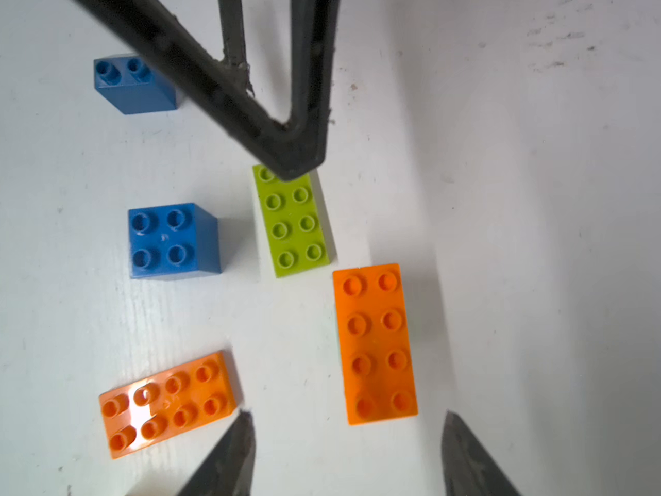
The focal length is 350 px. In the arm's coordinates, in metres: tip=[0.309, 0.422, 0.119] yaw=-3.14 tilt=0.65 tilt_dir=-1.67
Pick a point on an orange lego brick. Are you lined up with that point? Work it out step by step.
Orange lego brick: at (375, 346)
Going straight down, the gripper lands at: (327, 366)
Gap right in the picture ≈ 0.020 m
Gap up in the picture ≈ 0.015 m
Picture right, in the arm's axes = (cos(yaw), sin(yaw)) = (cos(-3.14), sin(-3.14)) = (-1.000, -0.002)
Picture up, in the arm's axes = (-sin(yaw), cos(yaw)) = (0.002, -1.000)
Move = gap right * picture right + gap up * picture up = 0.020 * (-1.000, -0.002) + 0.015 * (0.002, -1.000) = (-0.020, -0.015) m
Target = tip + move = (0.309, 0.422) + (-0.020, -0.015) = (0.289, 0.407) m
Length of the move = sqrt((-0.020)^2 + (-0.015)^2) = 0.025 m
Lined up (within 0.02 m)? 0.025 >= 0.02, so no
